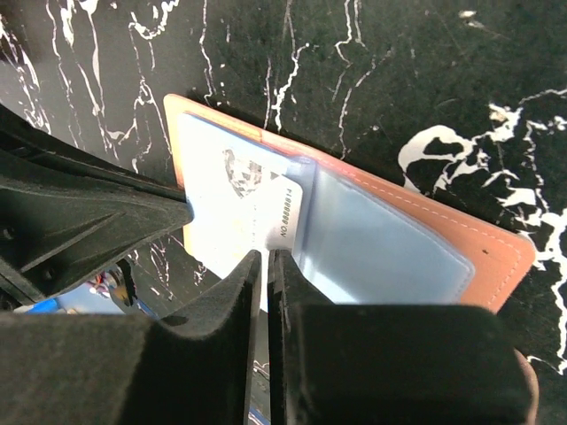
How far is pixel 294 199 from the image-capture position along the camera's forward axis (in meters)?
0.122

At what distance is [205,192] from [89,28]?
11.9 cm

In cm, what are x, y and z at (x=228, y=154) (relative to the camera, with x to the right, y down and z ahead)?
(-2.2, -2.5, 14.0)

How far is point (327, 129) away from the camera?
0.125 meters

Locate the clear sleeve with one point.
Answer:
(381,252)

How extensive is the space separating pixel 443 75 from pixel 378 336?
0.088 meters

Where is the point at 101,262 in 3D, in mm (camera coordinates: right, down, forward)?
(-92, 24, 175)

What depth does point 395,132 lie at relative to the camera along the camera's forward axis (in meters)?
0.110

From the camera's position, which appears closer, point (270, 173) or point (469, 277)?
point (469, 277)

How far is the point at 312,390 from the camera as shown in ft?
0.093

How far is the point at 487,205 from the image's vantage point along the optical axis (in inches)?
4.04

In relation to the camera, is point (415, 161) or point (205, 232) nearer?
point (415, 161)

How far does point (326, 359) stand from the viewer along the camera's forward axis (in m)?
0.029

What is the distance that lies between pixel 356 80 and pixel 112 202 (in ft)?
0.394

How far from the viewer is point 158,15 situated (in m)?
0.151

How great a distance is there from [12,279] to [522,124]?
0.195 m

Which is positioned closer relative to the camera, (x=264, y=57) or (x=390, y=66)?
(x=390, y=66)

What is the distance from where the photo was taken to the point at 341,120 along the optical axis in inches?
4.71
